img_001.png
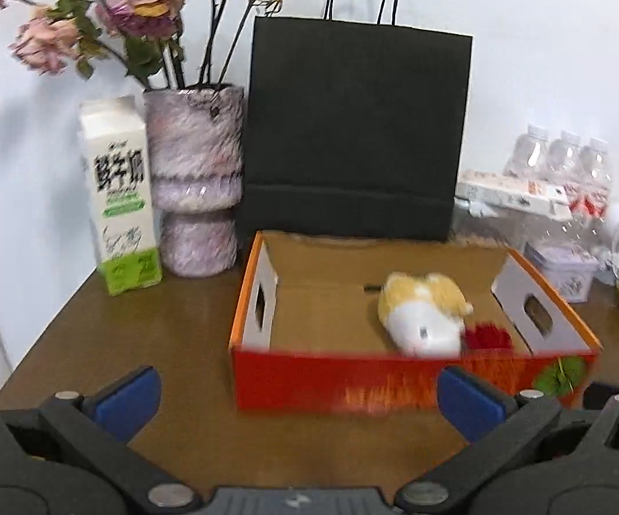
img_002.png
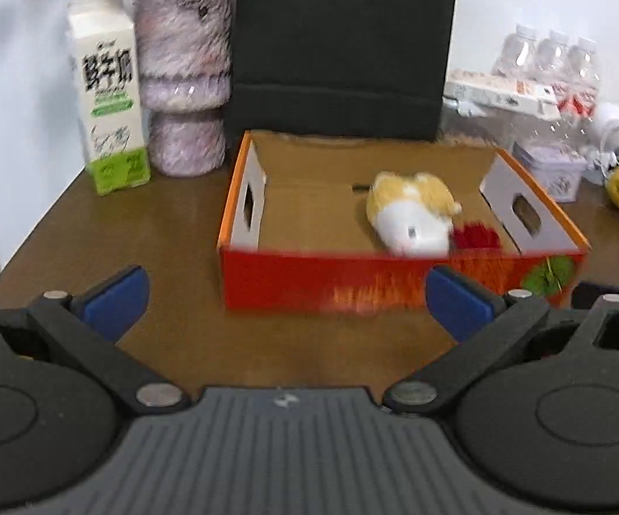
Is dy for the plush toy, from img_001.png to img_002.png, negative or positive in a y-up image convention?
positive
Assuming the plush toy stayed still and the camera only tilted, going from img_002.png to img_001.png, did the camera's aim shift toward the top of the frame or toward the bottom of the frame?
toward the top of the frame
